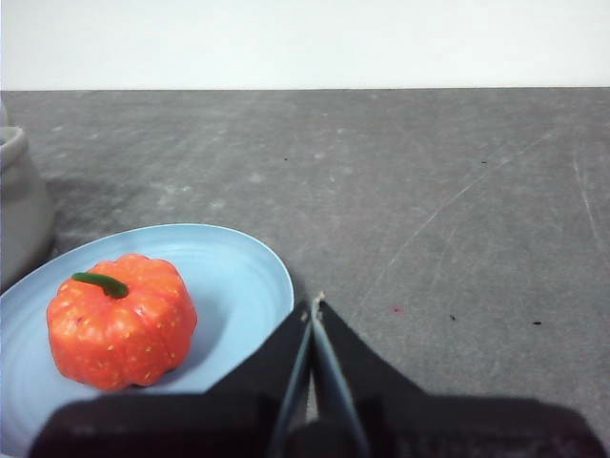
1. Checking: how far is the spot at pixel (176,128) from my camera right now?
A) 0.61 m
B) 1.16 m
A
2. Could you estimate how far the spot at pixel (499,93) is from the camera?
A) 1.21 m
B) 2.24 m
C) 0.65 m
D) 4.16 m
C
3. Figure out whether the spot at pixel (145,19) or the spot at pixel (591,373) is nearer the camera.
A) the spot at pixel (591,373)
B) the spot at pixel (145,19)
A
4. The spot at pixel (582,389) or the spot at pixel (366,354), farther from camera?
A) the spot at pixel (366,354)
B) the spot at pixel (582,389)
B
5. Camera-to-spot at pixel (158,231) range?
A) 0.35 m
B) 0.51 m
A
